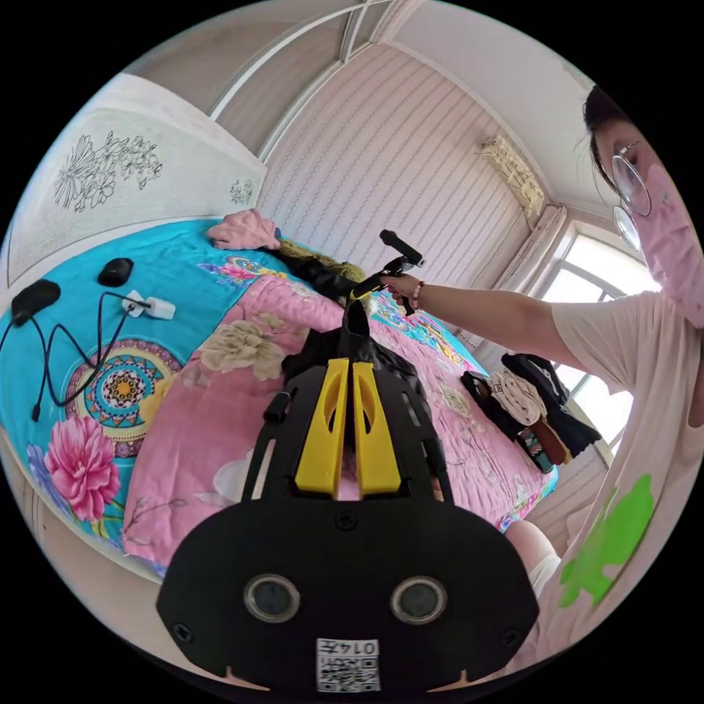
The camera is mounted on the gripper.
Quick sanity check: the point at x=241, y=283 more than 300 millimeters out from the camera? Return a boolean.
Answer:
True
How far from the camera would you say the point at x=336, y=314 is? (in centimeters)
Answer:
74.5 centimeters
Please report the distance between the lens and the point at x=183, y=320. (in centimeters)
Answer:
32.7 centimeters
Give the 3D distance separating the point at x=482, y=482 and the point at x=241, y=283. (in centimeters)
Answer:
88.9 centimeters
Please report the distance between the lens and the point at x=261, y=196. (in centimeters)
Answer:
138.8 centimeters
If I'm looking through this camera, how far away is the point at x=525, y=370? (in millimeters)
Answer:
749 millimeters
